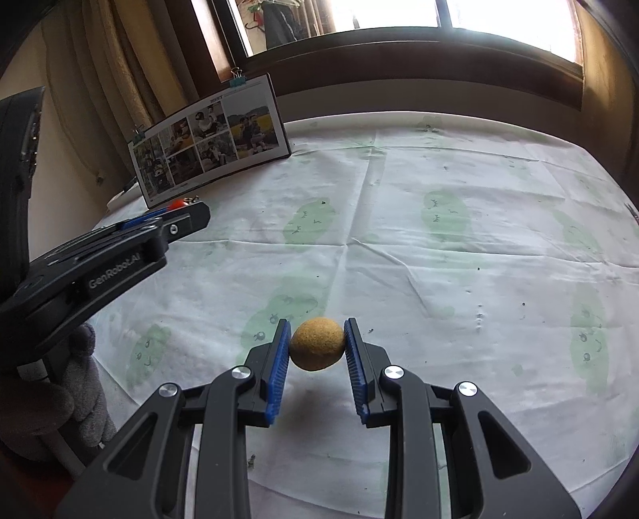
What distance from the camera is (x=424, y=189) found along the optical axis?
0.218m

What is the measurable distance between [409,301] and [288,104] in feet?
2.332

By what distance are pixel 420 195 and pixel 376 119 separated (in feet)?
0.714

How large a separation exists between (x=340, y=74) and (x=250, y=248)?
23.97 inches

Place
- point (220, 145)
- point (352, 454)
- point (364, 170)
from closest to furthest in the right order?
point (352, 454) < point (364, 170) < point (220, 145)

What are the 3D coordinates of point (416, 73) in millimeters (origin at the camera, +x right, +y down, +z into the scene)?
(260, -503, 461)

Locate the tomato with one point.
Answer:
(177,205)

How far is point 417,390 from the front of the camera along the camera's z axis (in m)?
0.067

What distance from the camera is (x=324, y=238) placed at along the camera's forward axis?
204 millimetres

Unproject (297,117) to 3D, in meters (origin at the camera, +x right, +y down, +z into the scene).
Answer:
(-0.059, -0.444, 0.646)

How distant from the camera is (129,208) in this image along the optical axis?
43.8cm

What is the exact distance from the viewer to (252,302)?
0.177 metres

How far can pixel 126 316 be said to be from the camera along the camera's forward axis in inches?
7.83

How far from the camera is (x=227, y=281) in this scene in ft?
0.646

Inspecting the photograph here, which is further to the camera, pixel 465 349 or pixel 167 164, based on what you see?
pixel 167 164

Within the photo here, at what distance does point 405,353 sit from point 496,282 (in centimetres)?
8.2

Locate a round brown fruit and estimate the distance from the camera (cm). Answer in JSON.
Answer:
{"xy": [318, 344], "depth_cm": 10.7}

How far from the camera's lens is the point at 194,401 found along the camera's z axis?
66 mm

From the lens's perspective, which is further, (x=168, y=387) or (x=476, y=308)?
(x=476, y=308)
